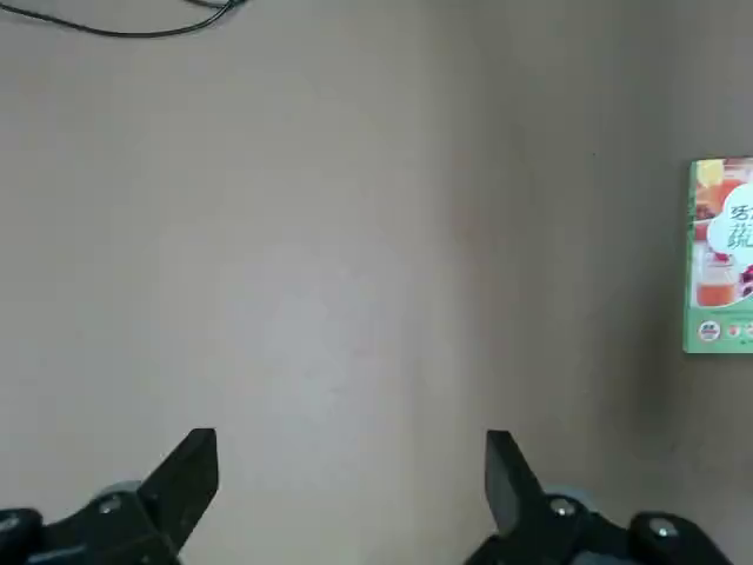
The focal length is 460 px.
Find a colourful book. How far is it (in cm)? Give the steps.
Location: (720, 226)
Endpoints: (718, 159), (718, 352)
Apparent size = 352 - 159 = 193 px
Physical size ≈ 23.8 cm
Distance from the camera = focal length × physical size / apparent size = 460 × 23.8 / 193 = 56.7 cm
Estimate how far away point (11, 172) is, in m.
0.60
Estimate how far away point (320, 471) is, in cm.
62.6
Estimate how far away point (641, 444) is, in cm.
60.1
